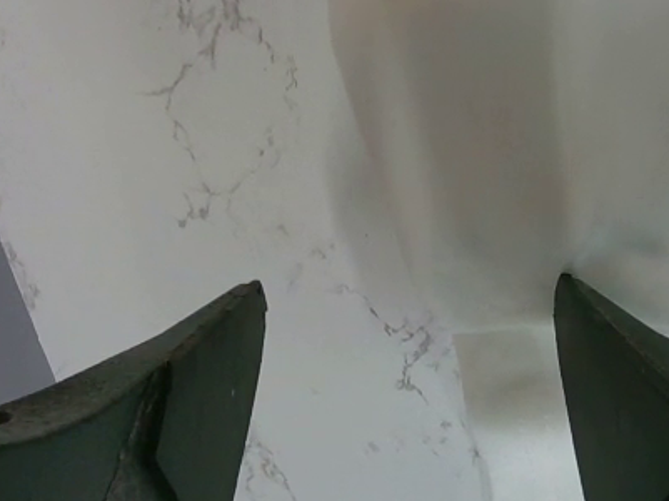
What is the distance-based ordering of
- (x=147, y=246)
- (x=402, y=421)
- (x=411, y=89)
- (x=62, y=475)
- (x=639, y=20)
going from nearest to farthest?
(x=62, y=475), (x=639, y=20), (x=411, y=89), (x=402, y=421), (x=147, y=246)

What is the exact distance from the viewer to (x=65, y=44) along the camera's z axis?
0.661 ft

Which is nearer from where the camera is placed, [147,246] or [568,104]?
[568,104]

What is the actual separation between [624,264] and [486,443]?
0.075 m

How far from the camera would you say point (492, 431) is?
18.7 centimetres

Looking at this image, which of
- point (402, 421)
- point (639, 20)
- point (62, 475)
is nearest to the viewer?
point (62, 475)

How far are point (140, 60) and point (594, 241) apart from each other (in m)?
0.134

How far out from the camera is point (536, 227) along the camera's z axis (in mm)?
149

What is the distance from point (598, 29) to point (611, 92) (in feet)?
0.044

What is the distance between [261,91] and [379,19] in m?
0.043

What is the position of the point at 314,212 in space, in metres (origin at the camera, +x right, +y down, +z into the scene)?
(-0.005, -0.011, 0.184)

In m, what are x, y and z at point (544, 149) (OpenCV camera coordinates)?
(0.047, -0.023, 0.141)

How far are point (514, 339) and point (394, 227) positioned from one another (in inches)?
1.71

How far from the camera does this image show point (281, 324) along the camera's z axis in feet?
0.685

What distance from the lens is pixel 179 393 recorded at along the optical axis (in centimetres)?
10.0

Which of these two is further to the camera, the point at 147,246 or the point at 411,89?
the point at 147,246

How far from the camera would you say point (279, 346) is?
0.700 ft

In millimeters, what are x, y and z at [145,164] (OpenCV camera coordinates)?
(-57, -27, 207)

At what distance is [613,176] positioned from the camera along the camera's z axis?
13.5cm

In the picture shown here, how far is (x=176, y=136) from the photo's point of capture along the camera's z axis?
196mm

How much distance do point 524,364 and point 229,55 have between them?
0.374 feet

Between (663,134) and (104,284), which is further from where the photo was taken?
(104,284)

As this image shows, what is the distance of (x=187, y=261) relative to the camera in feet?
0.711
